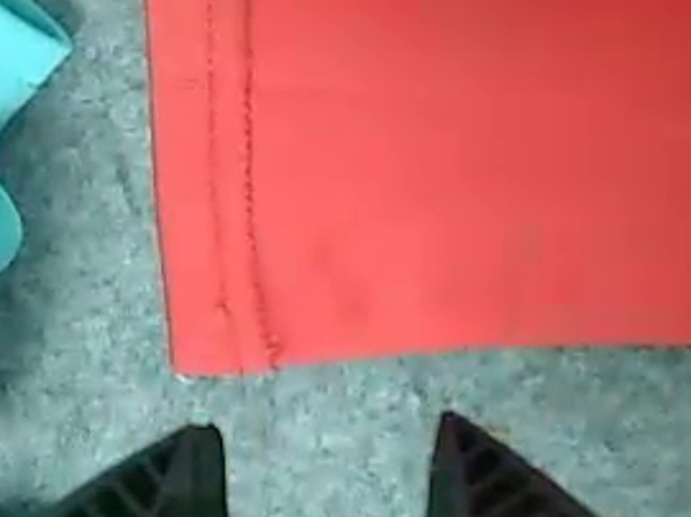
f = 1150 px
<question>distance camera the spot at pixel (648, 290)
Give it in centimetres. Leave out the unit.</question>
<answer>22.0</answer>
<question>Distance from camera to the spot at pixel (316, 495): does it exceed 50 cm?</question>
<answer>no</answer>
<question>Could you work out the distance between the spot at pixel (648, 290) and the spot at pixel (464, 339)? Give it in centimetres. Leave out the unit.</question>
<answer>3.6</answer>
<question>Is the spot at pixel (464, 339) less than 11 cm away from where the picture was taken?</question>
<answer>no</answer>
